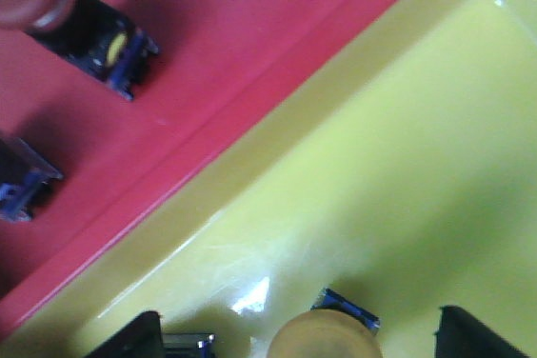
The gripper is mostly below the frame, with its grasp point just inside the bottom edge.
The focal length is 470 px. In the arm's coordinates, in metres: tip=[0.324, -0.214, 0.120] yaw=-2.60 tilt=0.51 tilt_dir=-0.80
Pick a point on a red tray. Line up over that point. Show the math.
Red tray: at (233, 57)
Going straight down, the gripper lands at: (324, 330)
Offset right in the picture ≈ -0.048 m
Offset up in the picture ≈ 0.127 m
Picture right, in the arm's axes = (cos(yaw), sin(yaw)) = (cos(-2.60), sin(-2.60)) = (-0.857, -0.516)
Picture up, in the arm's axes = (-sin(yaw), cos(yaw)) = (0.516, -0.857)
Move = offset right * picture right + offset up * picture up = -0.048 * (-0.857, -0.516) + 0.127 * (0.516, -0.857) = (0.107, -0.084) m
New position = tip + move = (0.324, -0.214) + (0.107, -0.084) = (0.431, -0.298) m
Distance to move = sqrt(0.107^2 + (-0.084)^2) = 0.136 m
Lined up before moving (within 0.02 m)? 0.136 >= 0.02, so no
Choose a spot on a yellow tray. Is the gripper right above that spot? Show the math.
Yellow tray: at (428, 175)
Going straight down, the gripper lands at: (324, 330)
Offset right in the picture ≈ 0.046 m
Offset up in the picture ≈ 0.065 m
Picture right, in the arm's axes = (cos(yaw), sin(yaw)) = (cos(-2.60), sin(-2.60)) = (-0.857, -0.516)
Picture up, in the arm's axes = (-sin(yaw), cos(yaw)) = (0.516, -0.857)
Move = offset right * picture right + offset up * picture up = 0.046 * (-0.857, -0.516) + 0.065 * (0.516, -0.857) = (-0.006, -0.079) m
New position = tip + move = (0.324, -0.214) + (-0.006, -0.079) = (0.318, -0.293) m
Distance to move = sqrt((-0.006)^2 + (-0.079)^2) = 0.079 m
Lined up (within 0.02 m)? 0.079 >= 0.02, so no
